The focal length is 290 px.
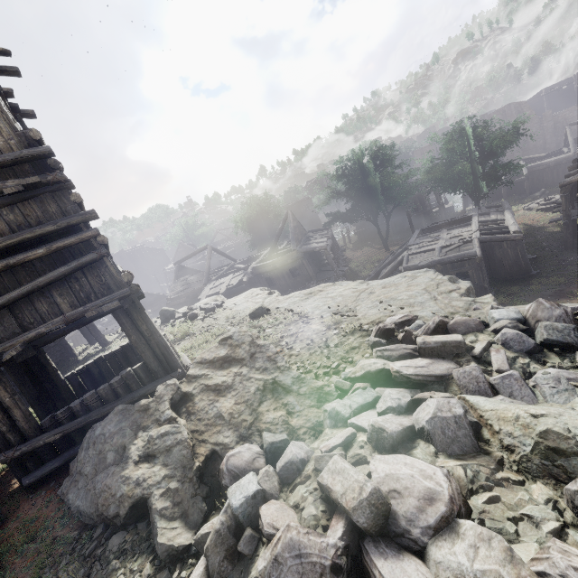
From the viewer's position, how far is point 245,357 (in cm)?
541

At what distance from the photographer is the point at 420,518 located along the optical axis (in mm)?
2377

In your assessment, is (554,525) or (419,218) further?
(419,218)

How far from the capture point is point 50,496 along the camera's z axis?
567 centimetres

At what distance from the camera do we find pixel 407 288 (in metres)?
7.91

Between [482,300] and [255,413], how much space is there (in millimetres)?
5084

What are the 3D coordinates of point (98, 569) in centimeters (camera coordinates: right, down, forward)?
(-248, 366, 377)

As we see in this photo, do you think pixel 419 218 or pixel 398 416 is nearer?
pixel 398 416

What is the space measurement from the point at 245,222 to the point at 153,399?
1432 inches

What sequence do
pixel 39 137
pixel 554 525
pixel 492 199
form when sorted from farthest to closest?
pixel 492 199, pixel 39 137, pixel 554 525

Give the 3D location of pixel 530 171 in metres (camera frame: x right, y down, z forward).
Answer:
(30.85, -15.05, 36.91)

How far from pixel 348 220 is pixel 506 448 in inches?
1338

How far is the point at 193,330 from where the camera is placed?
484 inches

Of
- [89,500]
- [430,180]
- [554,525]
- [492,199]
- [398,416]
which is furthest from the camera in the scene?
[492,199]

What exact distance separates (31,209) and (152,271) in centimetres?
6361

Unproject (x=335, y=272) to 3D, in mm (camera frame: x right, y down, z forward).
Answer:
(3729, -1340, 23172)

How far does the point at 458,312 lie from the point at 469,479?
3.90 m

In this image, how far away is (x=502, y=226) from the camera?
66.6 ft

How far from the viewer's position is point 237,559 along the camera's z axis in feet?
10.3

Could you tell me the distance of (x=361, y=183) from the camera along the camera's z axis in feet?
112

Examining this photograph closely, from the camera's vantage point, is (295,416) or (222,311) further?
(222,311)

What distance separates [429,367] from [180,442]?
12.8 ft

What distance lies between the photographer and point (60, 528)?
474 centimetres
